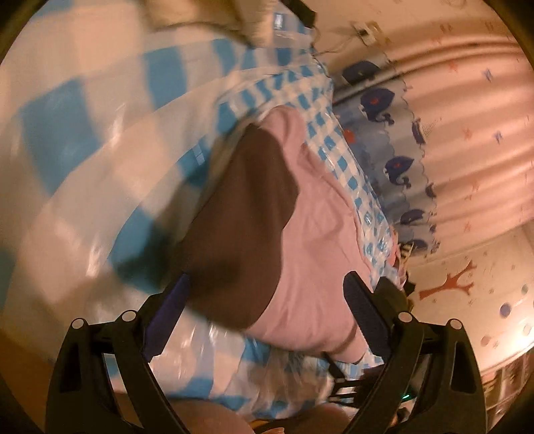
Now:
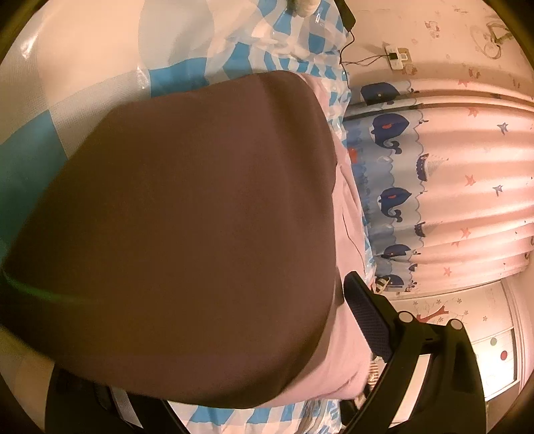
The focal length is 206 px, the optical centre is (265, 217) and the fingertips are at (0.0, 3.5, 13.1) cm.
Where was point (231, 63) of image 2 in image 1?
[222, 125]
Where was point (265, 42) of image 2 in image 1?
[238, 87]
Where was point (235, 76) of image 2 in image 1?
[226, 132]
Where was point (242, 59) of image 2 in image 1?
[227, 116]
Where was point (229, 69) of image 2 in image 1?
[221, 130]
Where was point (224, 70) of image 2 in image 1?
[218, 134]
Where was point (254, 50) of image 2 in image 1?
[233, 100]
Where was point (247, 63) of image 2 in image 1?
[231, 116]
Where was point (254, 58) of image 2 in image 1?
[235, 106]
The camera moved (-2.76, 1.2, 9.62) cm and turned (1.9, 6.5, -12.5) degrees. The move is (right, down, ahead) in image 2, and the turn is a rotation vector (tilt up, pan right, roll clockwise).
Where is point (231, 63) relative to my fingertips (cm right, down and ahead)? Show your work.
Match in image 1: (222, 125)
Lens distortion: too large to triangulate
Depth by eye ~ 14.4 cm
Right of the camera ~ -3.0 cm
Down from the camera ~ -13.7 cm
From the fingertips = (right, down, depth) - fingertips = (-3.0, -13.7, 14.4) - (0.0, 3.5, 13.1) = (-3.0, -17.2, 1.3) cm
Would closing now pinch that exact spot? no
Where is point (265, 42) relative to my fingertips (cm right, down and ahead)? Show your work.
Match in image 1: (238, 87)
Lens distortion: too large to triangulate
Depth by eye ~ 18.7 cm
Right of the camera ~ 0.0 cm
Down from the camera ~ -21.9 cm
From the fingertips = (right, down, depth) - fingertips = (0.0, -21.9, 18.7) - (0.0, 3.5, 13.1) = (0.0, -25.4, 5.6) cm
Would closing now pinch that exact spot? no
